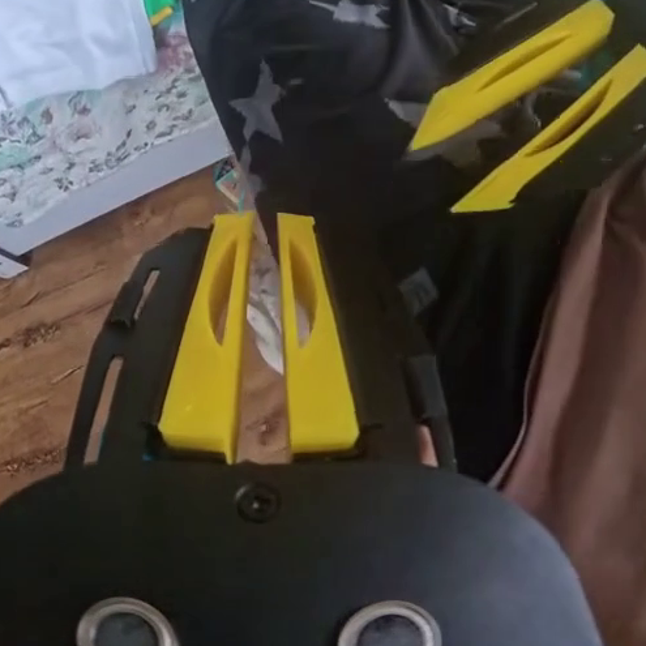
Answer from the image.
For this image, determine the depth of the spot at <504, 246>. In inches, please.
The camera is 7.9 in from the spot at <504, 246>.
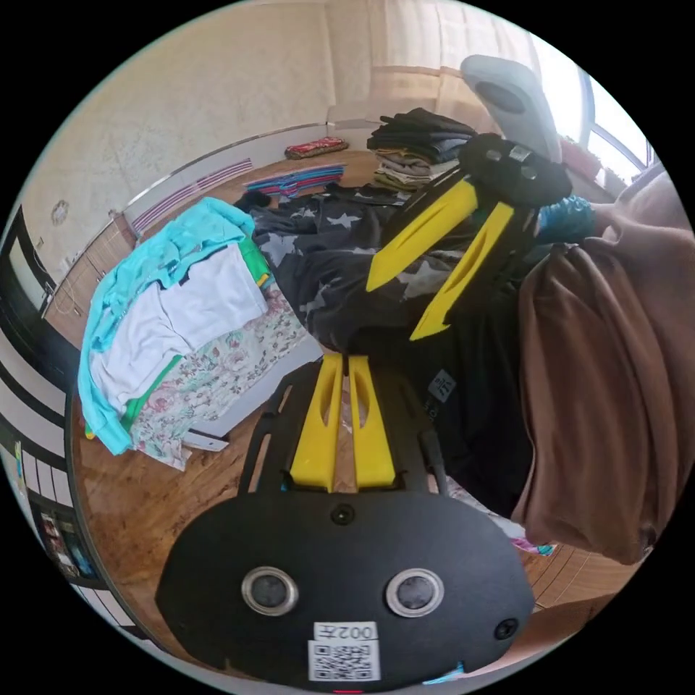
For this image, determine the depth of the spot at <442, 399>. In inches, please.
The camera is 6.6 in from the spot at <442, 399>.
